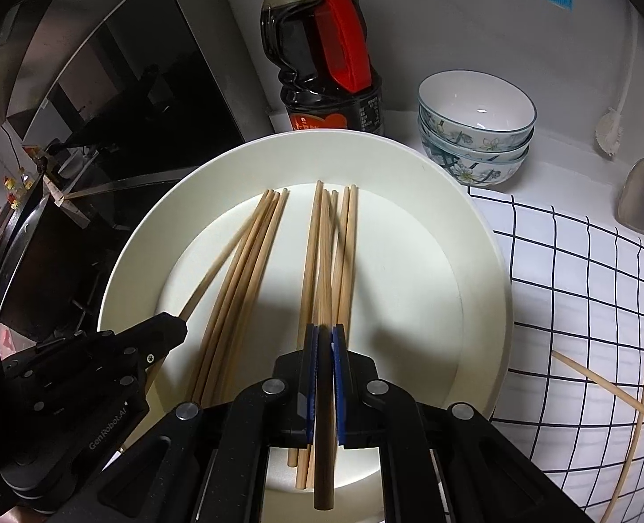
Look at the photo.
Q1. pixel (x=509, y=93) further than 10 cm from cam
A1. yes

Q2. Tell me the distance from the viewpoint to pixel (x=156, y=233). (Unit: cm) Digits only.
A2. 22.2

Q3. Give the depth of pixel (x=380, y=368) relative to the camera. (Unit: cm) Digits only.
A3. 16.3

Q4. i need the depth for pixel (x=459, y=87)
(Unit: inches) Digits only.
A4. 8.1

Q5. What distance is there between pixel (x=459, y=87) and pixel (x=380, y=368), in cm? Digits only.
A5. 26.7

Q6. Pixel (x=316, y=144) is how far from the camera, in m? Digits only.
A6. 0.222

